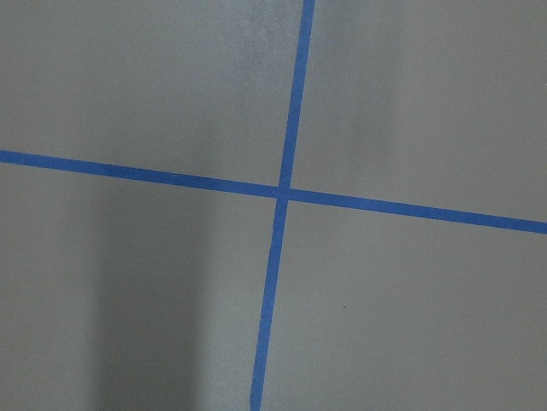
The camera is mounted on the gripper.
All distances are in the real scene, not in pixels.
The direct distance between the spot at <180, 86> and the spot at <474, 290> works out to 31.4 cm.
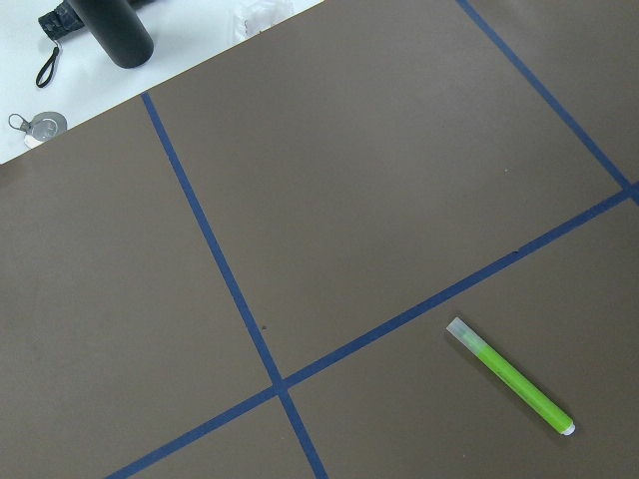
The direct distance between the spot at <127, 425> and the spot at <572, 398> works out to 42.0 cm.
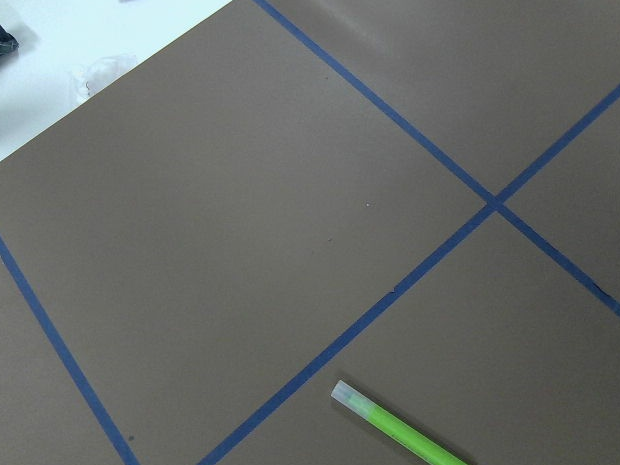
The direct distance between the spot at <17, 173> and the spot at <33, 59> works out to 29.9 cm.
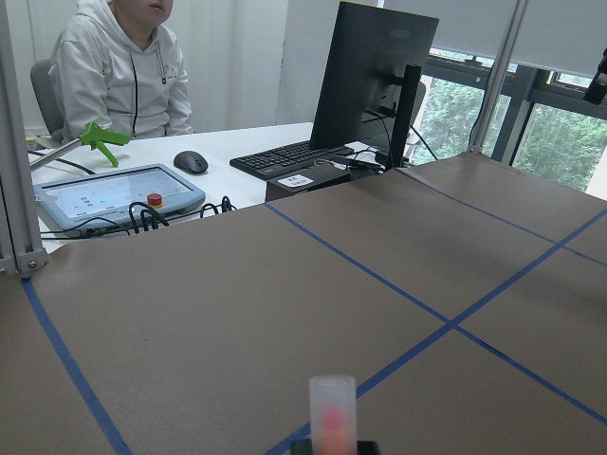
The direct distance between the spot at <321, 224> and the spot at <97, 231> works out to 41.6 cm.
